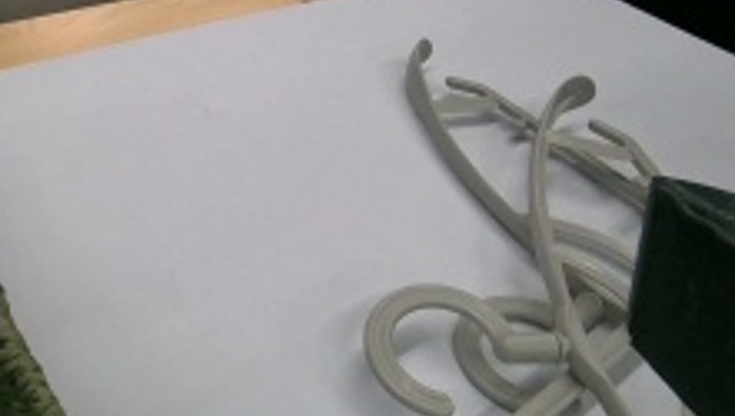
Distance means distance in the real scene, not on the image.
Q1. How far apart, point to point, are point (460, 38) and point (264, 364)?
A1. Straight line: 36.0 centimeters.

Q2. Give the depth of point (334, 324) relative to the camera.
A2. About 33.3 centimeters from the camera.

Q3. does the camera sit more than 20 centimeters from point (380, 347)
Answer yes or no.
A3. Yes

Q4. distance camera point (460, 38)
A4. Roughly 58.3 centimeters.

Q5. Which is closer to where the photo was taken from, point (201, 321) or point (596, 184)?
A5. Looks like point (201, 321).

